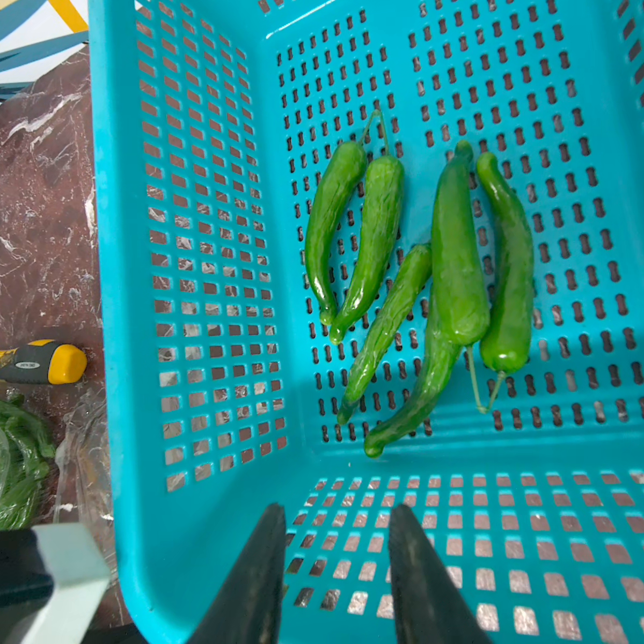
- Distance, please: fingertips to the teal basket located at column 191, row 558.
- 9.9cm in a straight line.
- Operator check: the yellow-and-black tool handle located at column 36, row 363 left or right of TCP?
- Confirmed: left.
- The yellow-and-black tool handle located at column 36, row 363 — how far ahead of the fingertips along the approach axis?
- Roughly 19.8cm ahead of the tips.
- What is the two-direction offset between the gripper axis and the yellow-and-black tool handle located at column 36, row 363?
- Move the gripper 26.0cm to the left and 8.5cm down.
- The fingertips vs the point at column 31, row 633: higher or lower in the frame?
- In the frame, the fingertips appear higher than the point at column 31, row 633.
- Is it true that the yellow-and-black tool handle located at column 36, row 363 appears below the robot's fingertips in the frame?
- No.
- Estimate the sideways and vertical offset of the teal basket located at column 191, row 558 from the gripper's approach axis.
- Aligning the claw with the teal basket located at column 191, row 558 in the gripper frame takes 6.3cm to the left and 6.9cm down.
